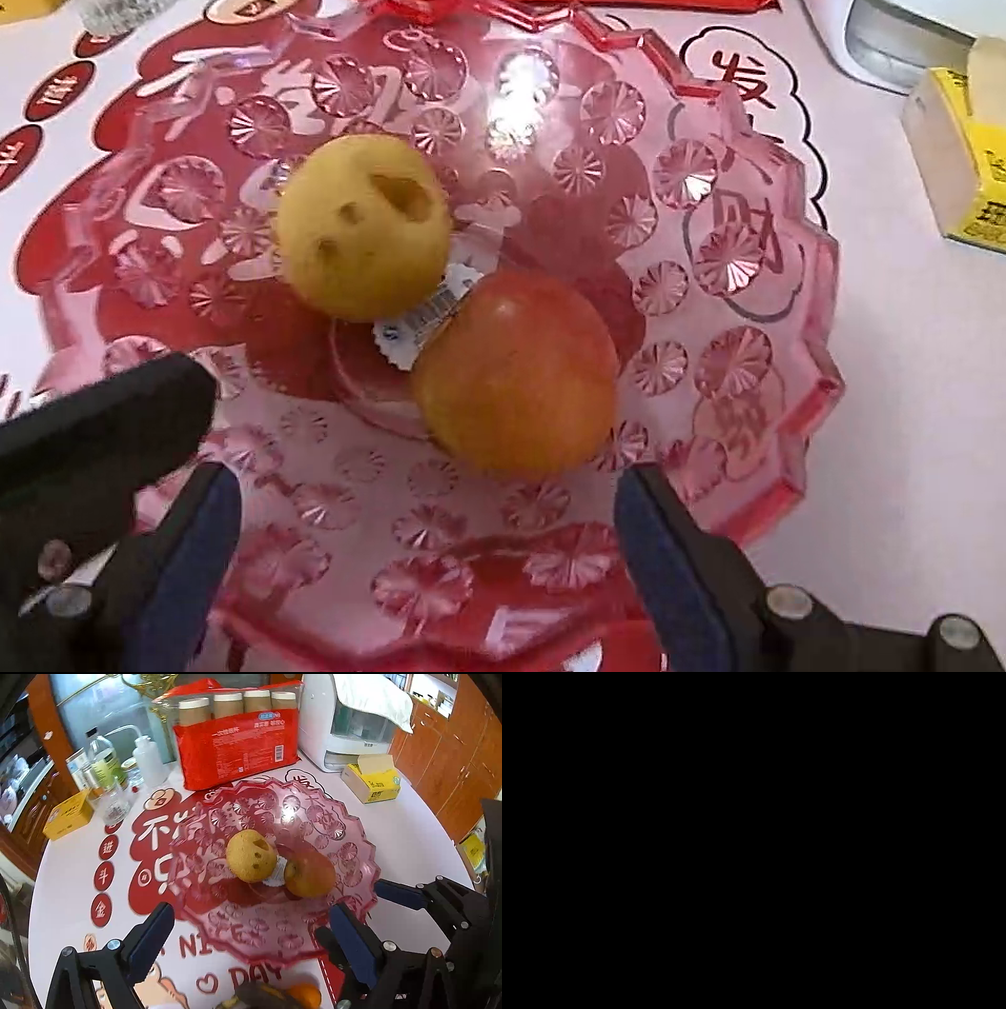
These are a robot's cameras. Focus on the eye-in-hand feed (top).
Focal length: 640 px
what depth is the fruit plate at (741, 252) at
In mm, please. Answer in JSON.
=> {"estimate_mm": 213}
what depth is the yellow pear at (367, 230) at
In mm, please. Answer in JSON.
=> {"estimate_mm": 214}
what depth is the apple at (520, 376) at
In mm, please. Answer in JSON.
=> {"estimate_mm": 181}
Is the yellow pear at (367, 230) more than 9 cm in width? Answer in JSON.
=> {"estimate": false}
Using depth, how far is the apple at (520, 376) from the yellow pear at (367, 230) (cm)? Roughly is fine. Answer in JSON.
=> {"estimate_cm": 7}
